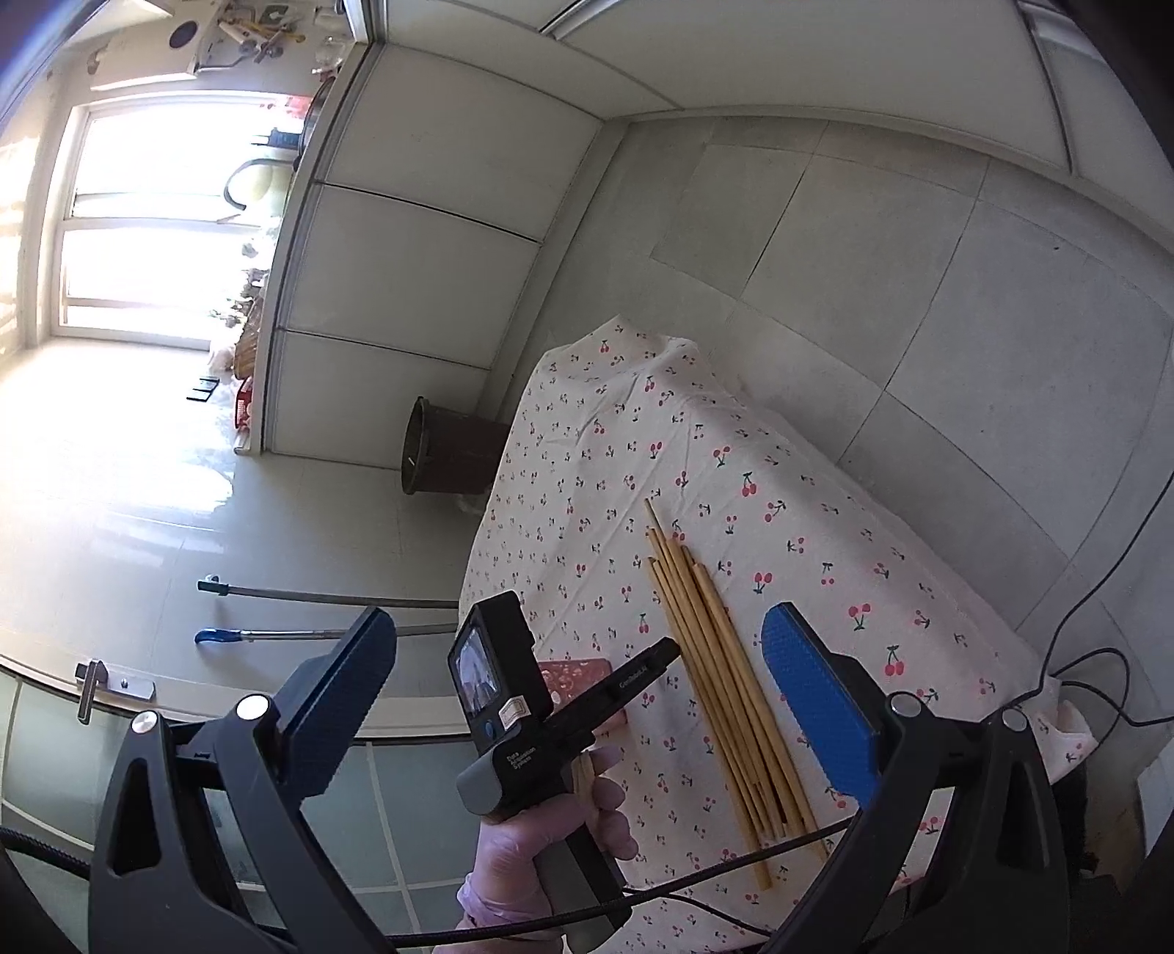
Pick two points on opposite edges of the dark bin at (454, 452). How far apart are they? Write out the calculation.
Real span ≈ 21.0 cm
Edges: (438, 492), (463, 414)
Apparent span = √((463 − 438)² + (492 − 414)²) = 82 px
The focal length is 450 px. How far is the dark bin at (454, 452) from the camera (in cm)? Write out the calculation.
Distance = focal length × real span ÷ apparent span = 450 × 21.0 ÷ 82 = 115.2 cm
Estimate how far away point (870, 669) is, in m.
0.20
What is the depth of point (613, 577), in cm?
40.9
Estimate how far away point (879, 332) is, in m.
0.43
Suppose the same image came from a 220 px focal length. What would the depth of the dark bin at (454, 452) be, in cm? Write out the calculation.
Distance = focal length × real span ÷ apparent span = 220 × 21.0 ÷ 82 = 56.3 cm
